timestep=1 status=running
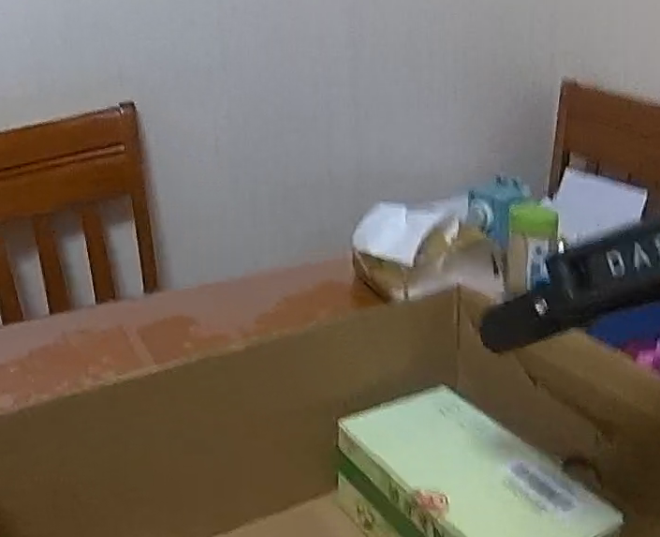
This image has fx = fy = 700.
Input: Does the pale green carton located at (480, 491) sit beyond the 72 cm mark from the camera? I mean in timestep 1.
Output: No
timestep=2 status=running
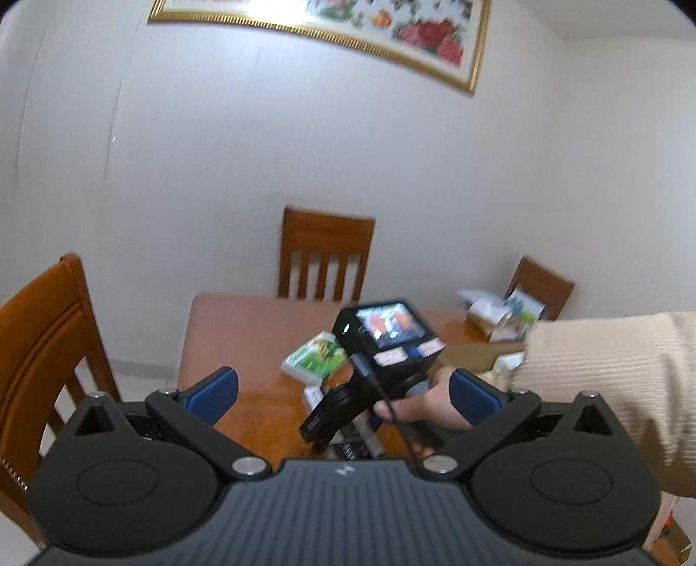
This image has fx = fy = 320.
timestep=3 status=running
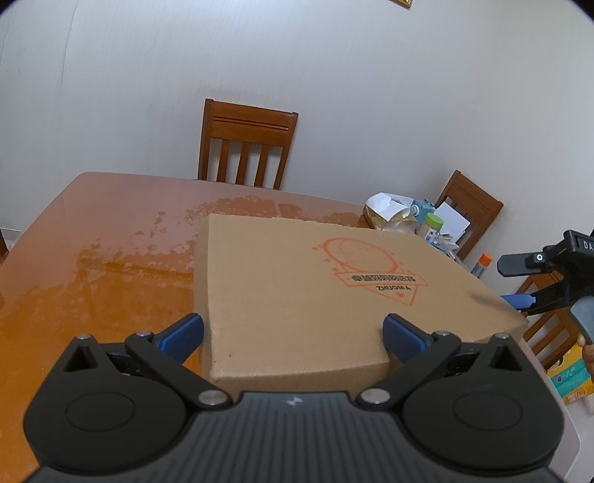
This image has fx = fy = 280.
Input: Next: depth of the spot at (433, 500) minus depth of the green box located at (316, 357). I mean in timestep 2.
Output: -50.4 cm
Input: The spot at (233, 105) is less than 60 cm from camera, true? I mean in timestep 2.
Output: No
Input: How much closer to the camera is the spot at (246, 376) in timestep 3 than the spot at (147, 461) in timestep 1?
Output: 20.8 cm
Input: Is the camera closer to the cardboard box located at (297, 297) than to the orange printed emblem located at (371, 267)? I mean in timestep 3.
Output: Yes
